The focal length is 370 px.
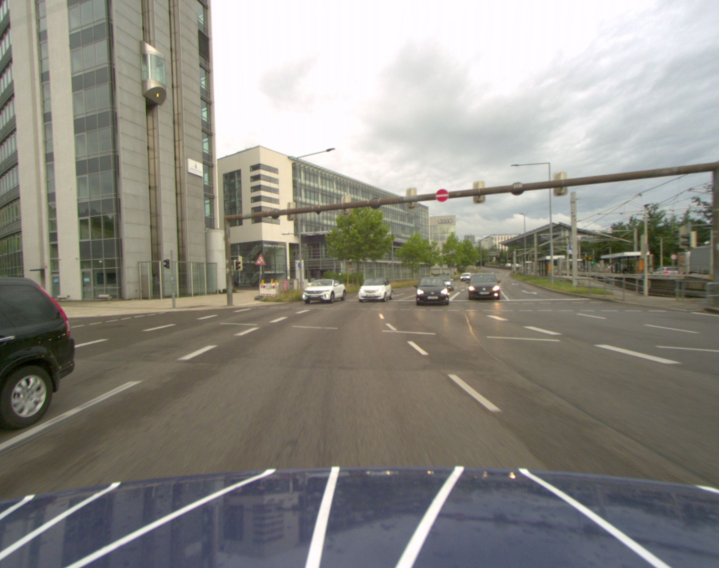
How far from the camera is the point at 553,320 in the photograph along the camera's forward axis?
41.4ft

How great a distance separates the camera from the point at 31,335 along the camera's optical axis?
4.00 meters

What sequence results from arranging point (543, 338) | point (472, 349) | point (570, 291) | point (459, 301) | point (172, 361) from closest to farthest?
point (172, 361), point (472, 349), point (543, 338), point (459, 301), point (570, 291)

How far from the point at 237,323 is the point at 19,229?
124ft

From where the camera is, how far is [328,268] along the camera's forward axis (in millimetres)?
63762

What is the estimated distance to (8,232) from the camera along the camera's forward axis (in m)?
37.8

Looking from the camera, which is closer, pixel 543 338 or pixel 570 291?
pixel 543 338

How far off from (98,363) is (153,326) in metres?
6.19

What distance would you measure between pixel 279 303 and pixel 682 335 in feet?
63.6

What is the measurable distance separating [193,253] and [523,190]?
29209mm

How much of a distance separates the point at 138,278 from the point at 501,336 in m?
28.2

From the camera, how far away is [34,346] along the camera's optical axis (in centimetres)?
399

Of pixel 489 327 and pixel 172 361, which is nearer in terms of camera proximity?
pixel 172 361

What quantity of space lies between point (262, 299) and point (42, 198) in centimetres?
2267

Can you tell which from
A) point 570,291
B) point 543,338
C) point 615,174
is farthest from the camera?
point 570,291

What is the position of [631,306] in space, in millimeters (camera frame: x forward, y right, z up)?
(16209, 11332, -938)

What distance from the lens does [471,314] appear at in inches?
588

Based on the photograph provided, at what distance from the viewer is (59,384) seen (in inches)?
169

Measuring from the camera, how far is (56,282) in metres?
29.9

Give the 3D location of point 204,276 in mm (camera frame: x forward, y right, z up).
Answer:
(35629, -15538, 755)

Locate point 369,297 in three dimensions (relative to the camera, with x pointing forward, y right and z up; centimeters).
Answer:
(2319, 54, -85)

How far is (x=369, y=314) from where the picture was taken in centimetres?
1545

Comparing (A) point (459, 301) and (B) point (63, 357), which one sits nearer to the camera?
(B) point (63, 357)
